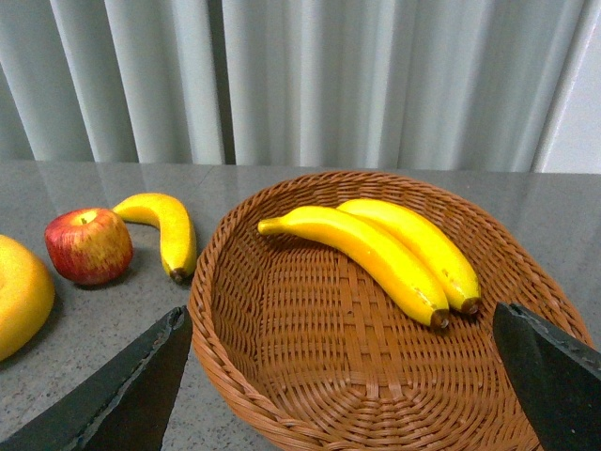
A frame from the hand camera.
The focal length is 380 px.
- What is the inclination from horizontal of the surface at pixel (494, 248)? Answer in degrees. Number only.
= 76
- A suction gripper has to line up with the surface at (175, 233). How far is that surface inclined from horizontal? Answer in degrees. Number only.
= 6
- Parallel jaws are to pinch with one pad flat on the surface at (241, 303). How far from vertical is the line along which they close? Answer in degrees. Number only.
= 53
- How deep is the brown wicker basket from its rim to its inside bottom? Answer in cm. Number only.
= 5.6
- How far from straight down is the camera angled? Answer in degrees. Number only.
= 61
